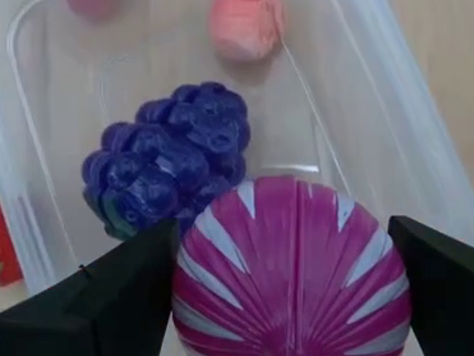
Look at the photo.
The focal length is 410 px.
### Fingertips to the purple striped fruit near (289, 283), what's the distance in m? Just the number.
0.029

